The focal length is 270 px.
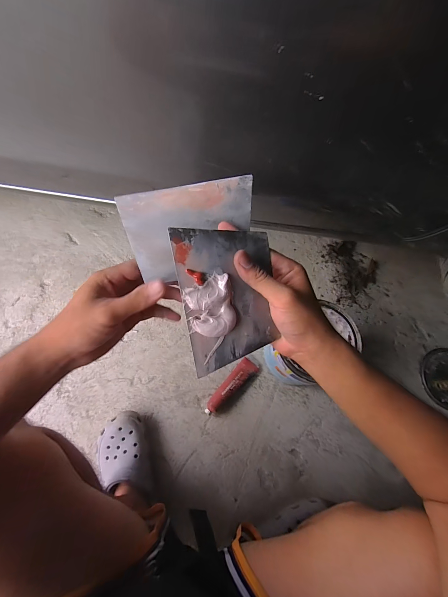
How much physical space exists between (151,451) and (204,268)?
576 mm

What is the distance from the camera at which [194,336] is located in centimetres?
26.1

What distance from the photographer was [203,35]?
2.436 feet

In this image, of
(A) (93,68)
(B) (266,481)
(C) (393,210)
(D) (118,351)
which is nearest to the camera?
(C) (393,210)

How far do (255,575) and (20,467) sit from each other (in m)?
0.318

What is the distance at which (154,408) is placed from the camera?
67.8 centimetres

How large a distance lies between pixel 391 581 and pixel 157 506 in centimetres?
37.9

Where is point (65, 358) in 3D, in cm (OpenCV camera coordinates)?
(-15.5, 5.8, 26.2)

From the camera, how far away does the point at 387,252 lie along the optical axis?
0.825m

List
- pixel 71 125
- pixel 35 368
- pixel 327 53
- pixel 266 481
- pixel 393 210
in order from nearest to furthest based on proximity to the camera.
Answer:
pixel 35 368, pixel 393 210, pixel 327 53, pixel 266 481, pixel 71 125

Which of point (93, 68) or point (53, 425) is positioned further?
point (93, 68)

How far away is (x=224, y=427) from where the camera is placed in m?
0.667

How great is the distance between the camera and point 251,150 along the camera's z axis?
86.1cm

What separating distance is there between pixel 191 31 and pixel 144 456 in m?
1.107

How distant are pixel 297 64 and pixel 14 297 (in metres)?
1.009

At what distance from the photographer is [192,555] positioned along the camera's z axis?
409mm

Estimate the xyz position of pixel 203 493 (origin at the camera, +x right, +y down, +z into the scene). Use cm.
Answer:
(-4.6, 44.8, 61.8)

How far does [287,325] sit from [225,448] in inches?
20.46

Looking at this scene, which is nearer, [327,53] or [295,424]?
[327,53]

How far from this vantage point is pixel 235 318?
0.268 m

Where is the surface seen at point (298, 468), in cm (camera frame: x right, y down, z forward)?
(17.8, 40.6, 63.9)

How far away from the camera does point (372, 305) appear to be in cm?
76.1

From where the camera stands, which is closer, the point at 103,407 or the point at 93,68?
the point at 103,407
